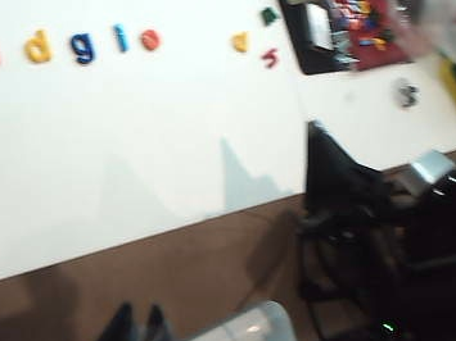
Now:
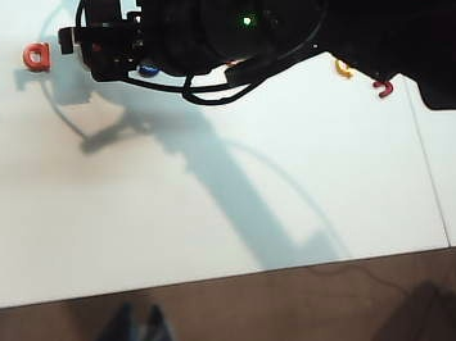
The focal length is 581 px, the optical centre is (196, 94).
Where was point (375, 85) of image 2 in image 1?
[264, 57]
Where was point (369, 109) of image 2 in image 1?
[259, 78]
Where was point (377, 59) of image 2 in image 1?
moved
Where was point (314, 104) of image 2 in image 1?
[217, 77]
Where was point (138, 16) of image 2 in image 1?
moved
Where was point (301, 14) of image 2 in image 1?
moved
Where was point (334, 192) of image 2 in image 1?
[237, 150]
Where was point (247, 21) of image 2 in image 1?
moved
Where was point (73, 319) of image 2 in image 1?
out of view
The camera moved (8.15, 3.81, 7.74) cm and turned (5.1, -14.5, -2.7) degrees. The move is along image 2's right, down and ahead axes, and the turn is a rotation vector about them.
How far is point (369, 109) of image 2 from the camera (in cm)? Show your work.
In image 1: (259, 78)
Lens distortion: small
Without the rotation = (259, 78) rotated by (-5.1, 14.5, 2.7) degrees = (415, 137)
Shift in x = 415 - 369 = 46 px
Pixels from centre = 415 - 196 = 219 px
Depth = (focal length * move right - pixels from centre * move ahead) / shift = (581 * 8.15 - 219 * 7.74) / 46 = (4735.15 - 1695.06) / 46 = 3040.09 / 46 = 66.1 cm
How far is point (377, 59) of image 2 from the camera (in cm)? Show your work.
In image 1: it moved, so can't triangulate
Estimated depth ≈ 28.1 cm
